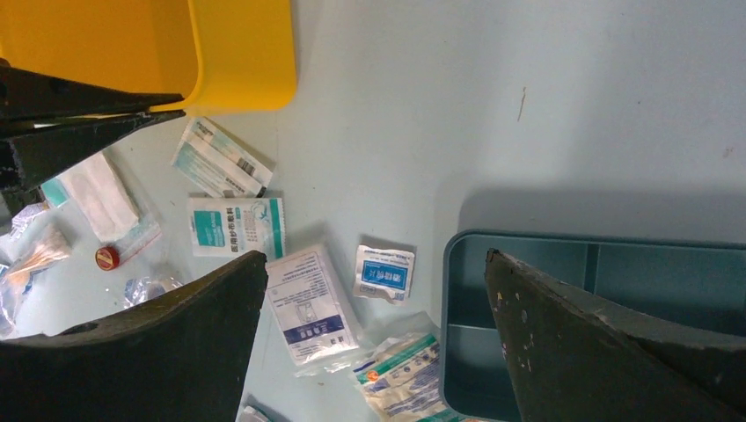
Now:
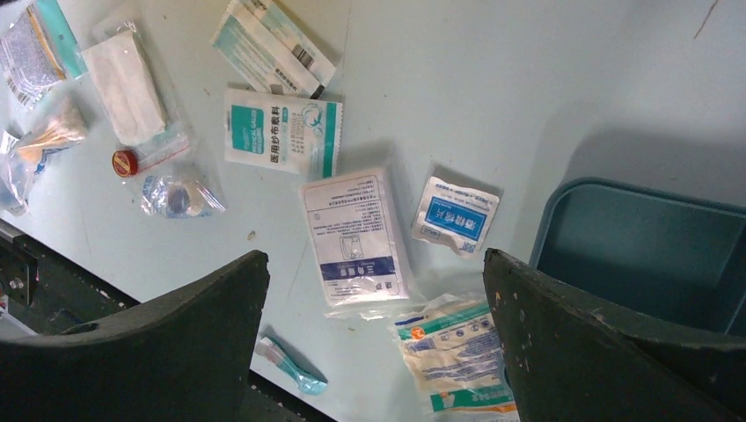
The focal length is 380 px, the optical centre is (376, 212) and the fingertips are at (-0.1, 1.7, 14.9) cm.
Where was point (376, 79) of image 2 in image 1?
[305, 176]
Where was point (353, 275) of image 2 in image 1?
[311, 336]
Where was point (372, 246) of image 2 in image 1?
[322, 309]
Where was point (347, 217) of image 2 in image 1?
[298, 288]
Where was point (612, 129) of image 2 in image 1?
[482, 189]
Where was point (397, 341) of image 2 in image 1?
[358, 386]
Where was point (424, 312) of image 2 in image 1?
[374, 356]
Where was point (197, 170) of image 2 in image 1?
[171, 268]
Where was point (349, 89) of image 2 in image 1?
[285, 186]
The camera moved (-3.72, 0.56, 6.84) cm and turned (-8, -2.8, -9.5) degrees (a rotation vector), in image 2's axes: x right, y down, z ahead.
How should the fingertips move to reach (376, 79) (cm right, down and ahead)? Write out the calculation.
Same point in image 1: (305, 176)
Lens distortion: small
With the camera's turn undone = (305, 176) rotated by (8, 2.8, 9.5) degrees = (334, 112)
Parallax in x = 334 − 376 = -42 px
Pixels from centre = 334 − 376 = -42 px
Depth = (focal length × move right − pixels from centre × move ahead) ÷ parallax = (380 × (-3.72) − (-42) × 6.84) ÷ (-42) = (-1413.6 − (-287.28)) ÷ (-42) = -1126.32 ÷ (-42) = 26.8 cm
Right of the camera = (x − centre x) × depth ÷ focal length = (376 − 376) × 26.8 ÷ 380 = 0.0 cm
Down from the camera = (y − centre y) × depth ÷ focal length = (79 − 212) × 26.8 ÷ 380 = -9.4 cm
Offset = (right, down, depth) − fingertips = (0.0, -9.4, 26.8) − (-0.1, 1.7, 14.9) = (0.1, -11.1, 11.9) cm
Between the fingers? no
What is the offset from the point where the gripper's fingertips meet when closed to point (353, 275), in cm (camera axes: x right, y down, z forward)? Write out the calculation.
Same point in image 1: (311, 336)
Lens distortion: small
With the camera's turn undone = (311, 336) rotated by (8, 2.8, 9.5) degrees = (317, 269)
Parallax in x = 317 − 353 = -36 px
Pixels from centre = 317 − 376 = -59 px
Depth = (focal length × move right − pixels from centre × move ahead) ÷ parallax = (380 × (-3.72) − (-59) × 6.84) ÷ (-36) = (-1413.6 − (-403.56)) ÷ (-36) = -1010.04 ÷ (-36) = 28.1 cm
Right of the camera = (x − centre x) × depth ÷ focal length = (353 − 376) × 28.1 ÷ 380 = -1.7 cm
Down from the camera = (y − centre y) × depth ÷ focal length = (275 − 212) × 28.1 ÷ 380 = 4.7 cm
Offset = (right, down, depth) − fingertips = (-1.7, 4.7, 28.1) − (-0.1, 1.7, 14.9) = (-1.6, 3.0, 13.2) cm
Between the fingers? no
